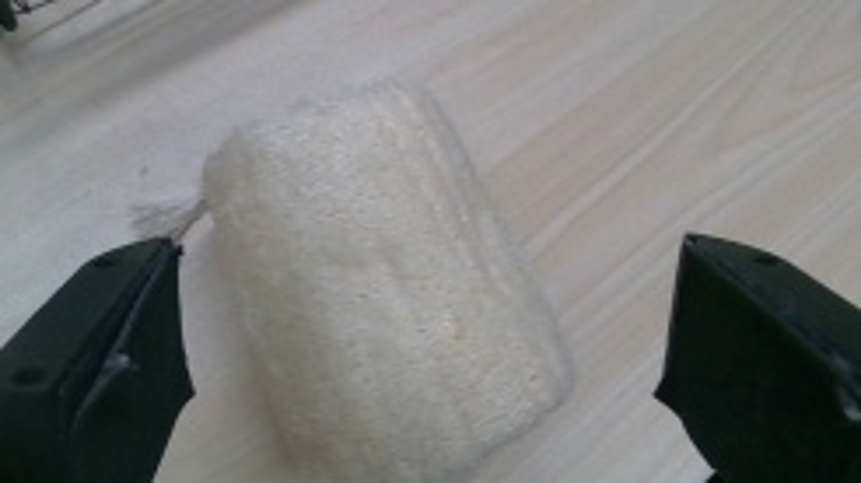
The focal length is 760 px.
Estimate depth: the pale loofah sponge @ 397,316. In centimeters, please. 14.5
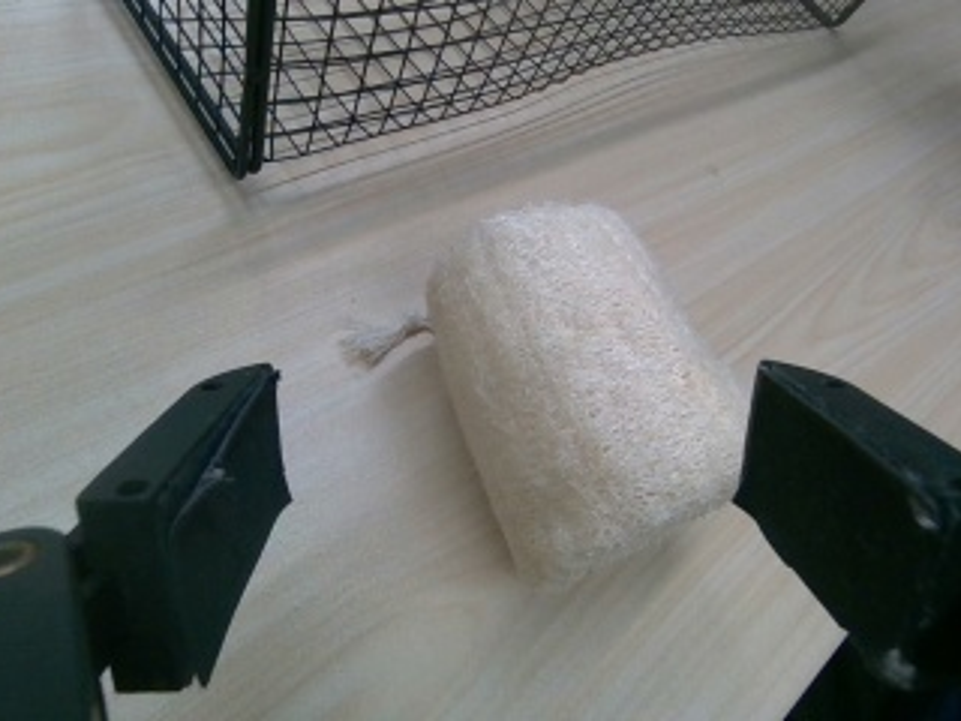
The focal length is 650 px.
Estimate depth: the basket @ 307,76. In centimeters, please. 22.6
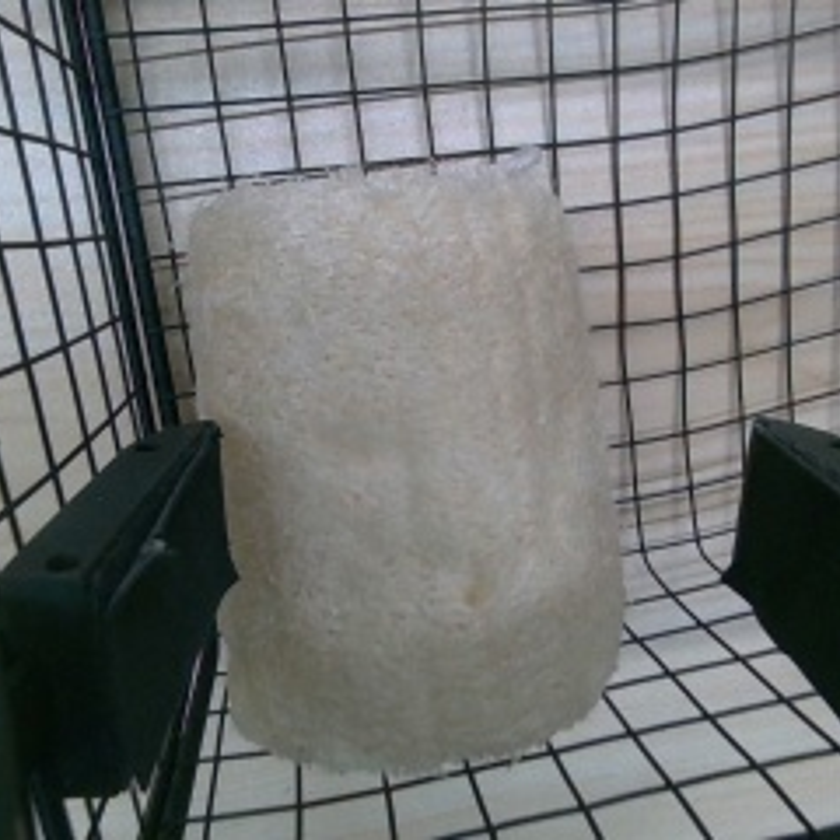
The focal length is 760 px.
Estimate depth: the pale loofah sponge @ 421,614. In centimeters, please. 9.5
